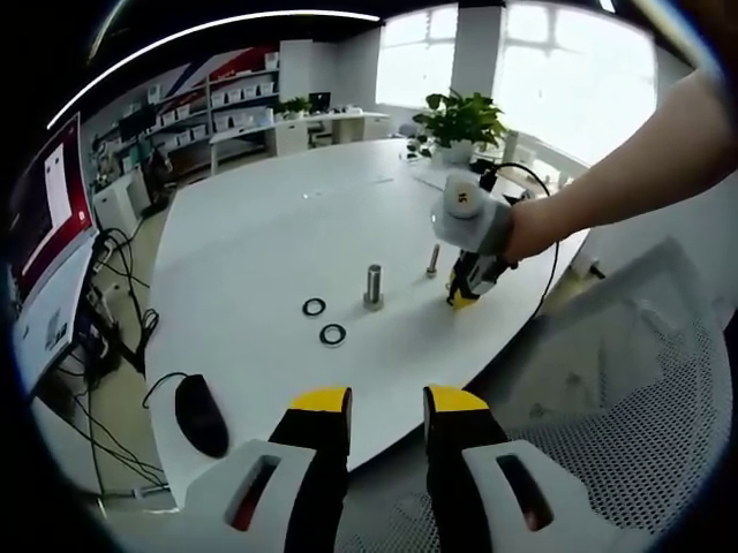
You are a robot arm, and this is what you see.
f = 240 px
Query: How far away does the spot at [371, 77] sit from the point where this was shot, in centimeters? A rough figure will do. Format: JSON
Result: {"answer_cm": 340}
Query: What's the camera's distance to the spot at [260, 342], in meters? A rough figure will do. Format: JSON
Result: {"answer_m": 0.30}
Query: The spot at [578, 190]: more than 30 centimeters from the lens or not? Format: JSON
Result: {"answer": false}
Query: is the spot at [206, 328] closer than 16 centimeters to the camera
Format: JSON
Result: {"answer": false}
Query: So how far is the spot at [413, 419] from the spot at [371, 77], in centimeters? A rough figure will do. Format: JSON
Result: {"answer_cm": 506}
